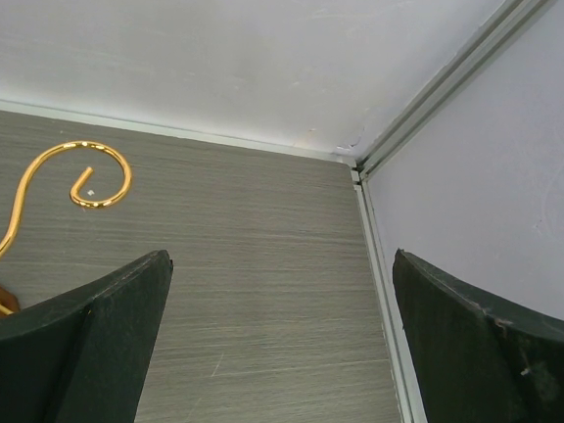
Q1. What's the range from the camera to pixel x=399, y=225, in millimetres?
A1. 628 millimetres

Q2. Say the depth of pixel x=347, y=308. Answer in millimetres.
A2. 532 millimetres

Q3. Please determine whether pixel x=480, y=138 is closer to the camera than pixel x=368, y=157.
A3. yep

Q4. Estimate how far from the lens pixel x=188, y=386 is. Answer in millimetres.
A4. 416 millimetres

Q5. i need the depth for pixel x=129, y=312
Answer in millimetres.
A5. 112 millimetres

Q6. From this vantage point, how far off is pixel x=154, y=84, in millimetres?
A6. 506 millimetres

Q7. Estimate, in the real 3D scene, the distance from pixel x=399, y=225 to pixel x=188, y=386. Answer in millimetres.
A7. 399 millimetres

